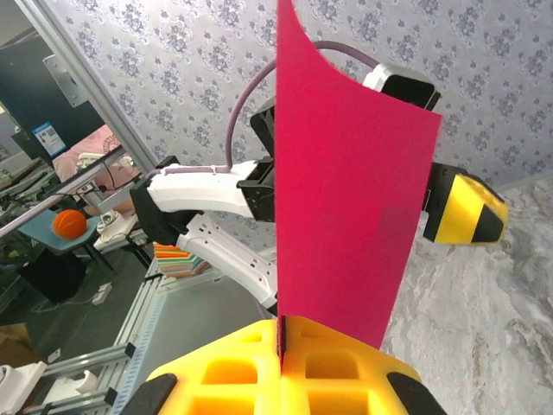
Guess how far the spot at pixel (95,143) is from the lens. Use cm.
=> 104.4 cm
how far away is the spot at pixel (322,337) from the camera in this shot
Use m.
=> 0.078 m
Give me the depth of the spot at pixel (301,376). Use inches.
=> 2.5 in
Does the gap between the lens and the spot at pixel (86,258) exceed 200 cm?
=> yes
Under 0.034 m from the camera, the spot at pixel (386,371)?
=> no
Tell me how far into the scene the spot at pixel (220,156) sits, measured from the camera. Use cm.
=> 80.5 cm
